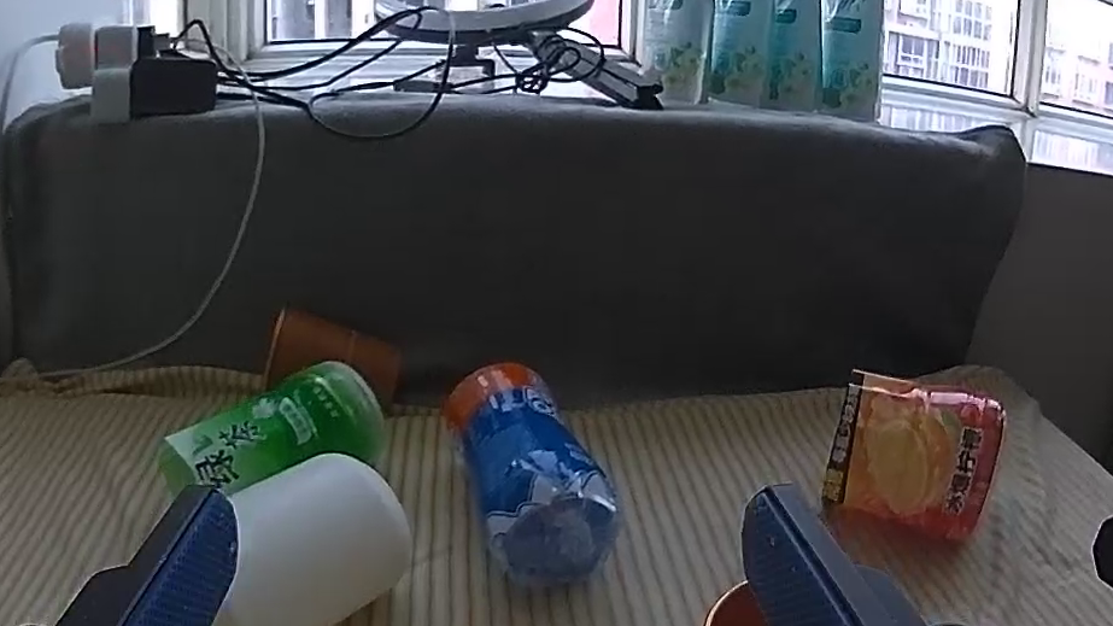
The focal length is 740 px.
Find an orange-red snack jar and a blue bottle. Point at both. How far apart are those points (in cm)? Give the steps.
Orange-red snack jar: at (915, 469), depth ≈ 33.0 cm
Blue bottle: at (533, 492), depth ≈ 31.8 cm
Difference across the image ≈ 20.0 cm
Depth difference = 33.0 - 31.8 = 1.2 cm
Distance = sqrt(difference across the image^2 + depth difference^2) = sqrt(20.0^2 + 1.2^2) = 20.0 cm
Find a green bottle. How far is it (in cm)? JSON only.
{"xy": [275, 426], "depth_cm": 36.5}
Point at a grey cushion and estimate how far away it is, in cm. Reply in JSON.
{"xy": [504, 227], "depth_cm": 50.7}
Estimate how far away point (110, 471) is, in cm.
40.0
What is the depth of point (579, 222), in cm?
51.0
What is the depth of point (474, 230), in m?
0.506
